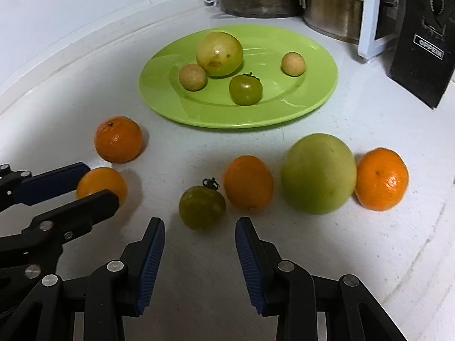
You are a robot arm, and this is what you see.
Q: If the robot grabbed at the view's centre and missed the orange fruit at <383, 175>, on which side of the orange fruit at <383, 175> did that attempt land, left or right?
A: left
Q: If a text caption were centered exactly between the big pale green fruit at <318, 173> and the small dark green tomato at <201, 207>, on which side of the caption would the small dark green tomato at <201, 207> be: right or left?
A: left
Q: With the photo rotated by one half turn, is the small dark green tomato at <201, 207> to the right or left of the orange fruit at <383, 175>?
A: right
